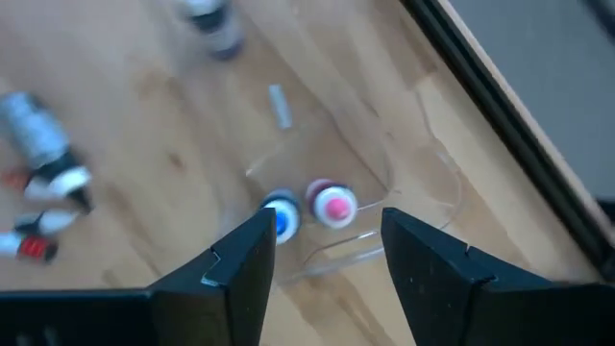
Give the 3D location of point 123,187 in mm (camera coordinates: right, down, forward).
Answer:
(-175, 14, 299)

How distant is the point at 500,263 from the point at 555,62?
1.213 feet

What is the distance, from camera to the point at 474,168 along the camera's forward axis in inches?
12.68

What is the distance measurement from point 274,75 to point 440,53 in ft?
0.560

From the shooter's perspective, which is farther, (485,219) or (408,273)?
(485,219)

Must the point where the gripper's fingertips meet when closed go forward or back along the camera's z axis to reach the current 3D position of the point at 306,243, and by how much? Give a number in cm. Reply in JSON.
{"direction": "forward", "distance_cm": 20.3}

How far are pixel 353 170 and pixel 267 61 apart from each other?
137mm

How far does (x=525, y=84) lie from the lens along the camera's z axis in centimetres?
32.3

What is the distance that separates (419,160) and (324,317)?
186 mm

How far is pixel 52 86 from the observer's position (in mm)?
294

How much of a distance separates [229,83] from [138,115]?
0.092 m

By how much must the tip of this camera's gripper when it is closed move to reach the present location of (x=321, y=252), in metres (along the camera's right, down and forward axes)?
(0.005, 0.061, 0.204)

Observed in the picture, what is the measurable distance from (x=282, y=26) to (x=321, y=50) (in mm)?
45

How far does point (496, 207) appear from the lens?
0.324 meters

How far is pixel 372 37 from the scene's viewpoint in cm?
31.3

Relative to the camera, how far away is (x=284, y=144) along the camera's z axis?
0.308m

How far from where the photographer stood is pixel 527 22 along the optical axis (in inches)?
12.70

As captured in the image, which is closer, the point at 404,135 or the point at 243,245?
the point at 243,245

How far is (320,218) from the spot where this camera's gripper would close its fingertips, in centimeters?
10.9

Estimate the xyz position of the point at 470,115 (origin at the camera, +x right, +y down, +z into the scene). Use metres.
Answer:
(0.169, -0.059, 0.321)

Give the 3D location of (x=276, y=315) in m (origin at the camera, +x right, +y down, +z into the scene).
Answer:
(-0.029, 0.142, 0.311)

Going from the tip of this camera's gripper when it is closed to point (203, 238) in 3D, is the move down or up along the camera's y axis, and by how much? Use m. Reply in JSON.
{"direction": "down", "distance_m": 0.046}

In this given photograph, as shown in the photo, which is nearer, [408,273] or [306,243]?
[408,273]

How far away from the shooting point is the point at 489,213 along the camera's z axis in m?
0.324

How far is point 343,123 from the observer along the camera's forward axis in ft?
1.024
